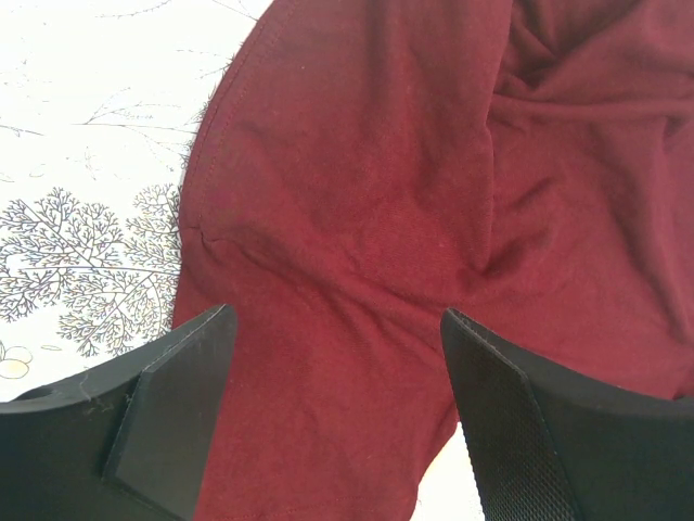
### the camera and the surface at [390, 137] more than 30 cm apart? (yes/no)
no

### Estimate depth: the surface at [291, 199]. Measure in centimeters. Just the number.
20.7

### I want to know how far the surface at [557, 21] is from the camera. Measure in centimeters. Just the number.
24.2

